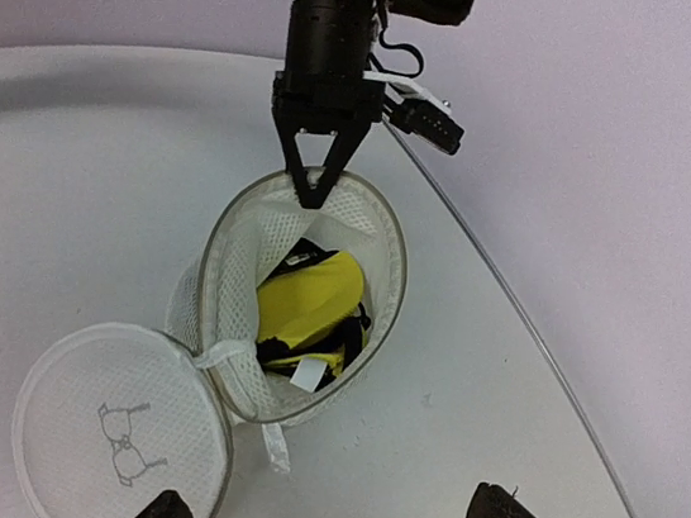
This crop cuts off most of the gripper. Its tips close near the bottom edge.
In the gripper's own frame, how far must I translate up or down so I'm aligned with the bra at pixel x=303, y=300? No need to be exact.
down: 6 cm
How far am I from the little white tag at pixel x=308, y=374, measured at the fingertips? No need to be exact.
about 18 cm
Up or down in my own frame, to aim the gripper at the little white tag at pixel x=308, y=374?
down
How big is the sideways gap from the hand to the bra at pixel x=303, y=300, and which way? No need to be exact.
left: 2 cm
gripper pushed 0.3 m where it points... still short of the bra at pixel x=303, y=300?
nope
